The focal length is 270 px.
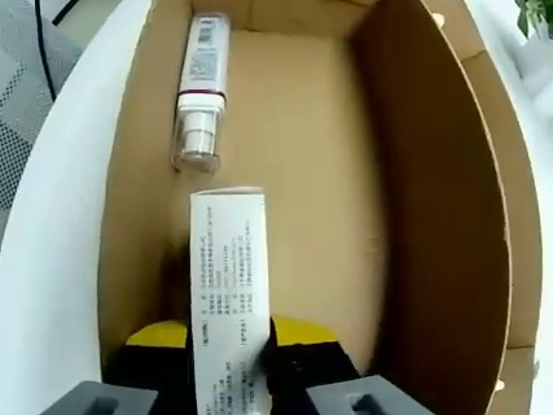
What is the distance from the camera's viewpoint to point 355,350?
0.504ft

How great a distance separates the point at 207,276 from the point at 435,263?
129 millimetres

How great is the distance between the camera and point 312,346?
0.268 ft

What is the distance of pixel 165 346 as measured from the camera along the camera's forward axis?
0.256ft

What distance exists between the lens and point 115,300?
0.244 ft

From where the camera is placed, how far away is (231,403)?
3.04 inches

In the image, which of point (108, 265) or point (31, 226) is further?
point (31, 226)

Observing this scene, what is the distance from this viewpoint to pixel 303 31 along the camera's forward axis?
19.6 centimetres

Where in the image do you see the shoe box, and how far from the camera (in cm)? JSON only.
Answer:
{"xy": [437, 152], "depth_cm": 13.9}

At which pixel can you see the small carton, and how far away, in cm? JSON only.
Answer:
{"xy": [229, 320], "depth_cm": 8.7}

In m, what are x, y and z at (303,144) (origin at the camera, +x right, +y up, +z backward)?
(0.019, 0.041, -0.177)

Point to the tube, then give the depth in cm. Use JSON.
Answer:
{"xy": [200, 87], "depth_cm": 14.3}

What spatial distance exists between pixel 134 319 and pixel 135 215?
41 mm

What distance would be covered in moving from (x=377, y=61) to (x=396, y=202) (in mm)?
109

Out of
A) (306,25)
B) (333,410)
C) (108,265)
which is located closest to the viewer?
(333,410)

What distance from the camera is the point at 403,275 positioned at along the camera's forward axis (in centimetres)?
16.6

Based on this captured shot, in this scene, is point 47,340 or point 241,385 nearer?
point 241,385

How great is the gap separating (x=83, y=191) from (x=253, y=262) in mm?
131

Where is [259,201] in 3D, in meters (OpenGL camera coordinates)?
(-0.006, 0.002, -0.099)

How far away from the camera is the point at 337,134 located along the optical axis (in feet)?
0.604
